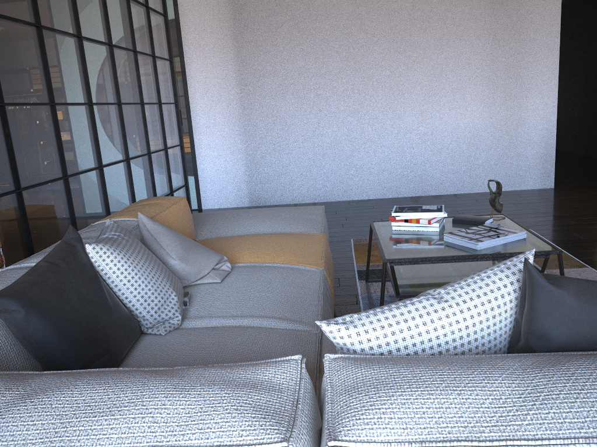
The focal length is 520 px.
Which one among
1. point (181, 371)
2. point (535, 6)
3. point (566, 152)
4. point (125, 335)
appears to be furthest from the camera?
point (566, 152)

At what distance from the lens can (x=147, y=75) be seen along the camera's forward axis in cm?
402

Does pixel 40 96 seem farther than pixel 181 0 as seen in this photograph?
No

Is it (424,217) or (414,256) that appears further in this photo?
(424,217)

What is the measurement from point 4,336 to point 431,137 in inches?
198

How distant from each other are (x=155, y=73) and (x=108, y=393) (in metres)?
3.81

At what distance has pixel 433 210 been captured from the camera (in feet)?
8.91

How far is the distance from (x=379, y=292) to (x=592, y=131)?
6496 millimetres

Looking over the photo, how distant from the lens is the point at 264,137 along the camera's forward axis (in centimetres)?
576

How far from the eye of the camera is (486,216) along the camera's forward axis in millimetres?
2907

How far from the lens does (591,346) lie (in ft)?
3.10

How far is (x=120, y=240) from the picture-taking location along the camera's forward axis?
1.75 metres

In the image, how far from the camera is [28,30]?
2456 mm

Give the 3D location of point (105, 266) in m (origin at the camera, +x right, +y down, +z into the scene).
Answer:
(-0.60, 0.12, 1.61)

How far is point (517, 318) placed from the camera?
3.39 feet

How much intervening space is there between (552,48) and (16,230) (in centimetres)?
530

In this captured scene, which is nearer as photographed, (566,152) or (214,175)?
(214,175)

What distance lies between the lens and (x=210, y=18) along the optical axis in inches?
217

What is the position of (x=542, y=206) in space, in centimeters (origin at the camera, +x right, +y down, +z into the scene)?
(229, -19, 486)

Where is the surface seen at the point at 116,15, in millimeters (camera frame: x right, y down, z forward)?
(-1231, -1435, 3504)

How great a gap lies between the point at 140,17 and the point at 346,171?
8.93ft

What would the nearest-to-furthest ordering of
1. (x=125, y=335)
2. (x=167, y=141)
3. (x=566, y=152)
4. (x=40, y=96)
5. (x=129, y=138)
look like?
(x=125, y=335) → (x=40, y=96) → (x=129, y=138) → (x=167, y=141) → (x=566, y=152)

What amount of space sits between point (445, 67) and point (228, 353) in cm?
481
